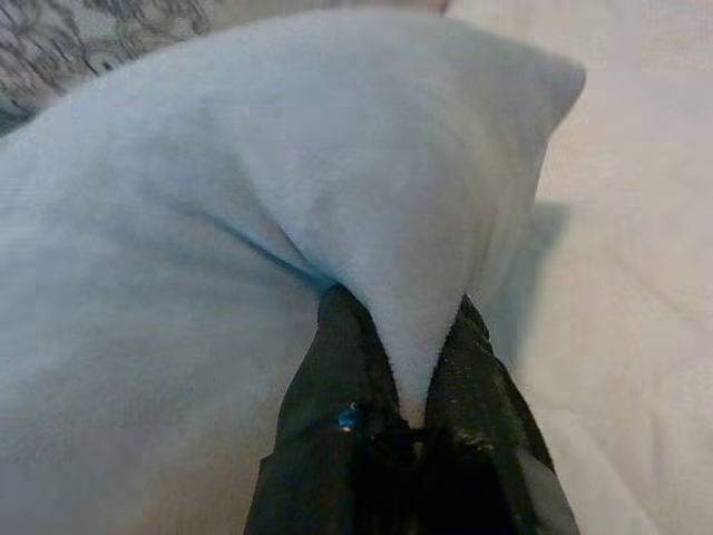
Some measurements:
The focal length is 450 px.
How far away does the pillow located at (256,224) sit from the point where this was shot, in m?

0.104

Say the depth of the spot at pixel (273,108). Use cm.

11.4

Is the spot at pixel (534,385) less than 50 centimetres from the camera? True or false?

true

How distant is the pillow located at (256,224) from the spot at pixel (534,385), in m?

0.236

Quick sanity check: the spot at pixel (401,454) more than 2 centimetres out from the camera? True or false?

true

